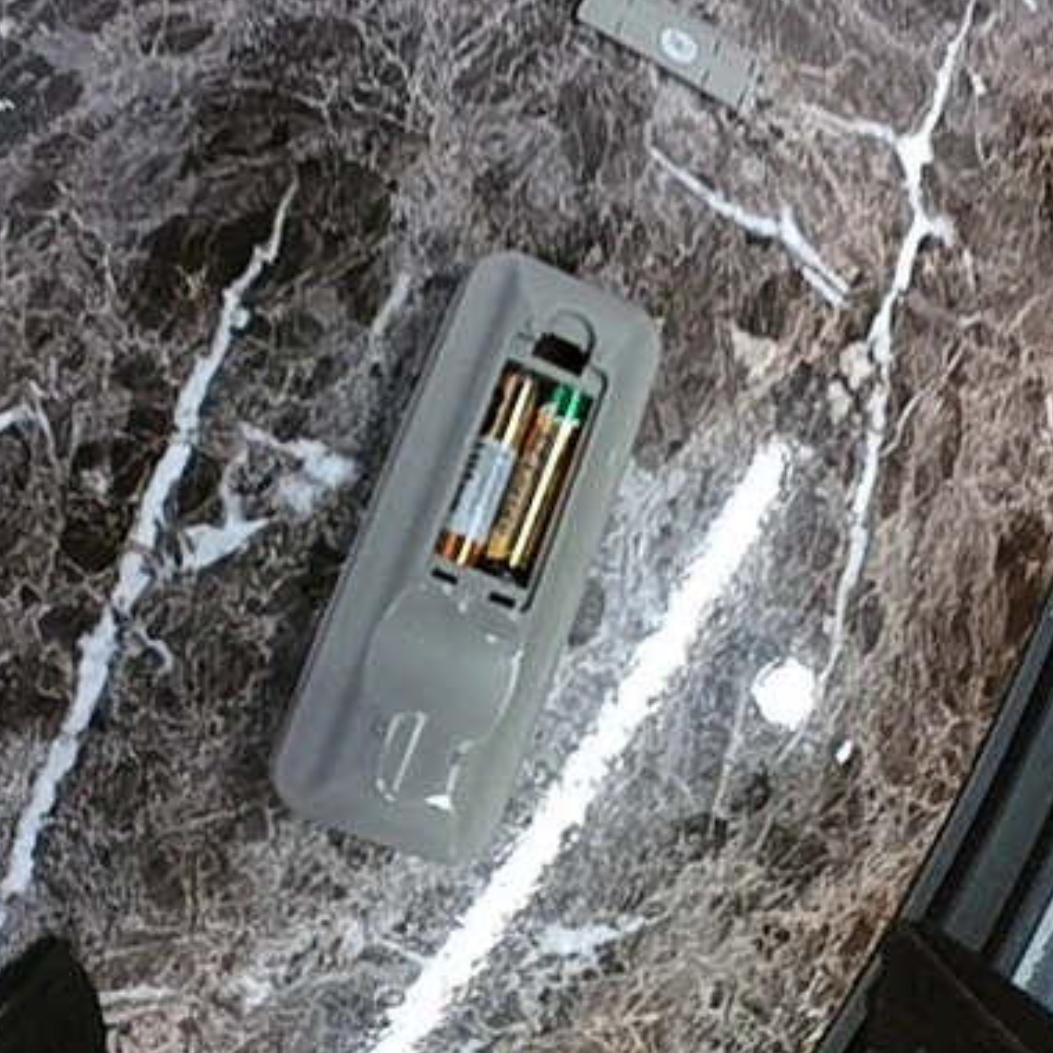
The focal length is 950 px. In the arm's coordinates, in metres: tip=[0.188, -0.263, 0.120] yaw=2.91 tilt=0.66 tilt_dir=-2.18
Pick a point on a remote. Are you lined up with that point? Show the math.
Remote: pixel (444, 660)
Spot straight below the gripper: (361, 847)
Error right in the image ~ 0.016 m
Error up in the image ~ 0.038 m
Image right, in the arm's axes = (cos(yaw), sin(yaw)) = (cos(2.91), sin(2.91)) = (-0.973, 0.230)
Image up, in the arm's axes = (-sin(yaw), cos(yaw)) = (-0.230, -0.973)
Move = error right * image right + error up * image up = 0.016 * (-0.973, 0.230) + 0.038 * (-0.230, -0.973) = (-0.024, -0.033) m
Target = tip + move = (0.188, -0.263) + (-0.024, -0.033) = (0.164, -0.296) m
Distance to move = sqrt((-0.024)**2 + (-0.033)**2) = 0.041 m
Lined up (within 0.02 m)? 0.041 >= 0.02, so no
